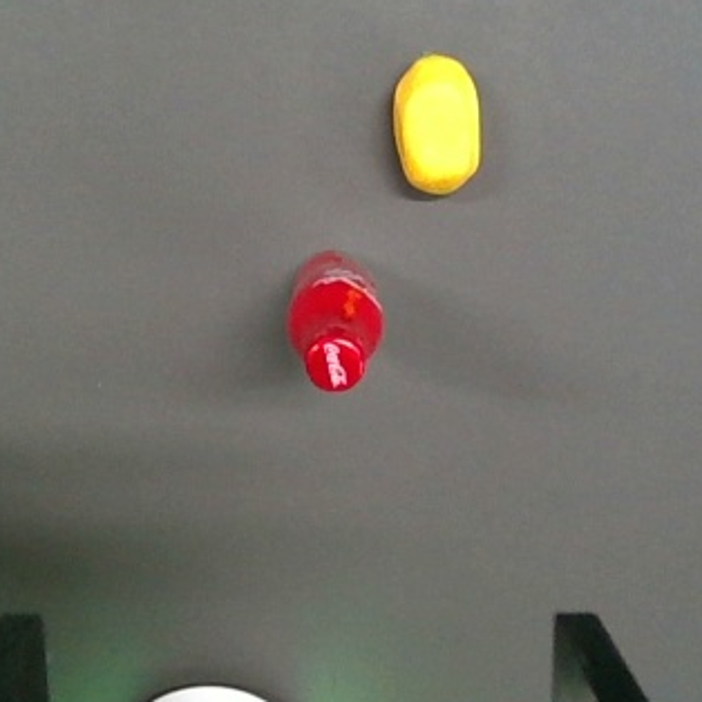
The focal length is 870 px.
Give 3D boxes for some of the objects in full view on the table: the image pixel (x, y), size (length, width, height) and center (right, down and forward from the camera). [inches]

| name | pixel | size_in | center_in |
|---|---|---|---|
| red bottle | [336, 323] | [1.8, 1.7, 7.4] | [-0.4, -1.1, 18.7] |

